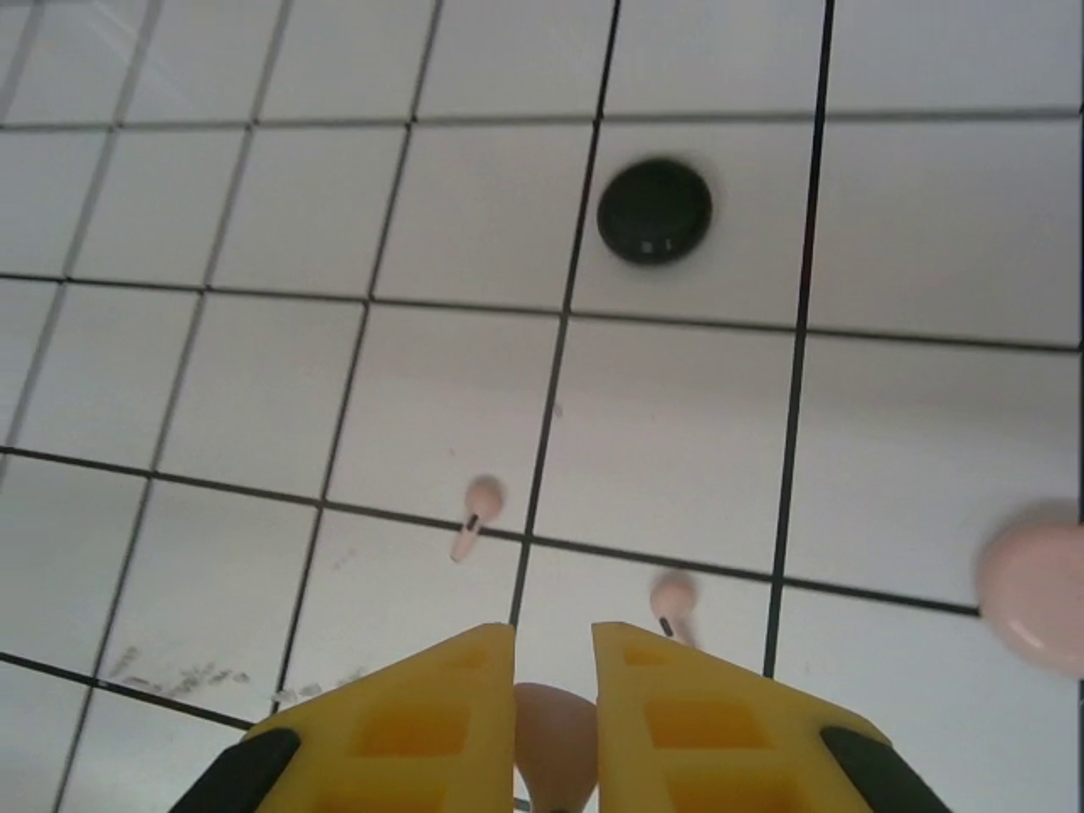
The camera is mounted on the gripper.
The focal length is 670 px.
The real-world width of the black disc seen at 656,204 is close to 4.6cm.
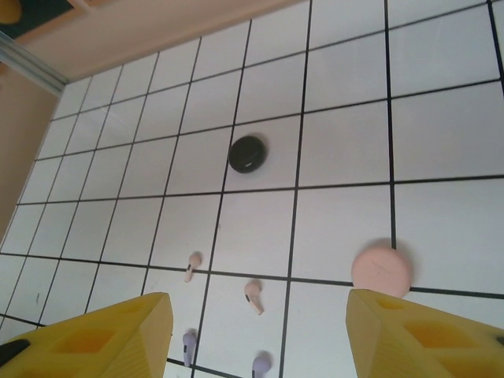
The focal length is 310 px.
The real-world width of the black puck seen at 247,153 is close to 4.8cm.
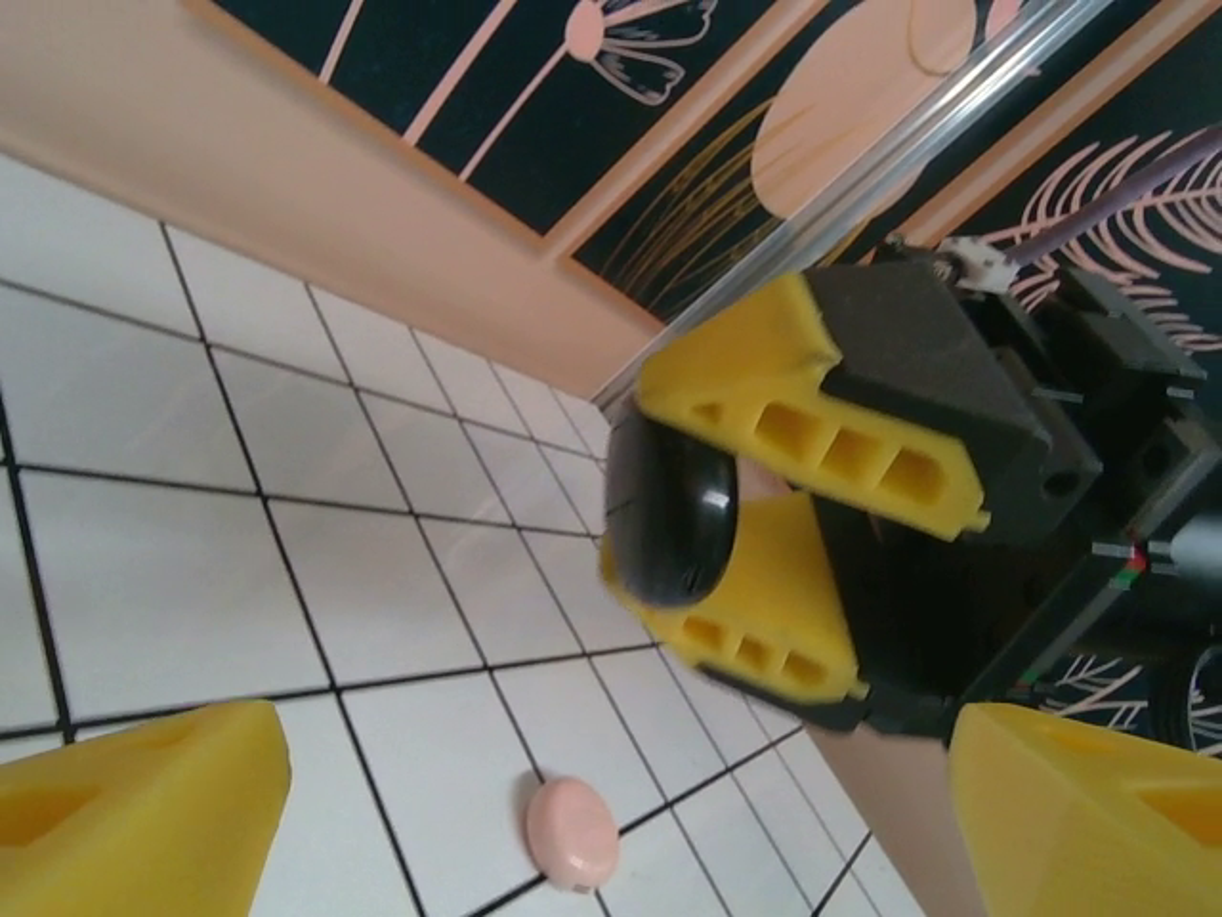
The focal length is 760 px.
The real-world width of the pink disc seen at 569,822 is close to 4.7cm.
